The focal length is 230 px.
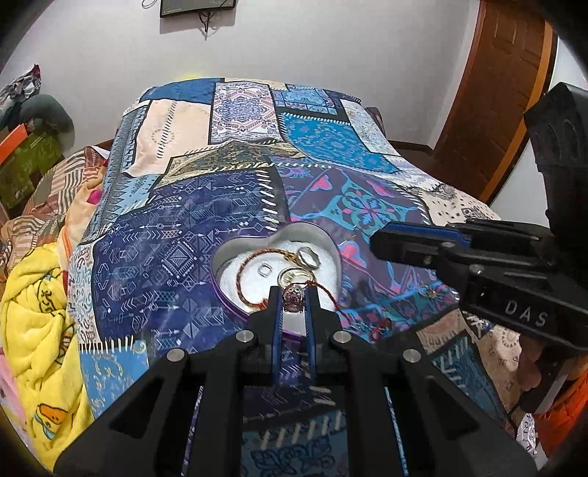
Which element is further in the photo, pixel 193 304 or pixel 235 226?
pixel 235 226

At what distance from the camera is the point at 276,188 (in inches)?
9.42

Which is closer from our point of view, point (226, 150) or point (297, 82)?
point (226, 150)

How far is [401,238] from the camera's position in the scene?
0.11 meters

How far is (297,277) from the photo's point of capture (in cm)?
17.0

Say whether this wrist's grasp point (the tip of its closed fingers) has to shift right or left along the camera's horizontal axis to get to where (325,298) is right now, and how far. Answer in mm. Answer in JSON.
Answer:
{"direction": "right", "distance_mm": 22}

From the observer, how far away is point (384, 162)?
511 millimetres

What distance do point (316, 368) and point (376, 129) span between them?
0.74 meters

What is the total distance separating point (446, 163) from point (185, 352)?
90.66 inches

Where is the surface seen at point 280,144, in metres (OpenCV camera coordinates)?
(-0.028, -0.177, 0.409)

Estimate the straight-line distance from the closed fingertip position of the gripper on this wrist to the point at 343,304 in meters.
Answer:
0.07

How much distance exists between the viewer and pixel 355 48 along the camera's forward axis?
3.417 ft

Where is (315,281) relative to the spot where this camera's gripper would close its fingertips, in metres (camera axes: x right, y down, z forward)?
(0.016, 0.000, 0.041)

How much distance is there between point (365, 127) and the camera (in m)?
0.62

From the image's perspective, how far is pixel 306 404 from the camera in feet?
0.40

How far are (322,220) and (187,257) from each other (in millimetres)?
134

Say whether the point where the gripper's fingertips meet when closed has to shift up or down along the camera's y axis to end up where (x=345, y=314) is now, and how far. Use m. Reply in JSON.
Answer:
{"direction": "down", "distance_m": 0.031}

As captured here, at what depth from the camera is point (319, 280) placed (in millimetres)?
172

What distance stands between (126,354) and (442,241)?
0.760 feet

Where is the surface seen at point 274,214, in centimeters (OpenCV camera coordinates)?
(-2.0, -2.2, 22.7)

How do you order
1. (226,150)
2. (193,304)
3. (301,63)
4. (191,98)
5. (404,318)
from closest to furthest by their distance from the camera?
1. (193,304)
2. (404,318)
3. (226,150)
4. (191,98)
5. (301,63)

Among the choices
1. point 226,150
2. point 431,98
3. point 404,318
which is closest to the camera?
point 404,318

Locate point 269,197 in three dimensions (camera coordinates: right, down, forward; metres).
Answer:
(-0.027, -0.041, 0.233)

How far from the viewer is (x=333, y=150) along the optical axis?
1.599 feet

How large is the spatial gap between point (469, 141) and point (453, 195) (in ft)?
5.76

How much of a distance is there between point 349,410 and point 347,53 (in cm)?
162.8

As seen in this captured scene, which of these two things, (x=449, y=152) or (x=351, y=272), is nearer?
(x=351, y=272)
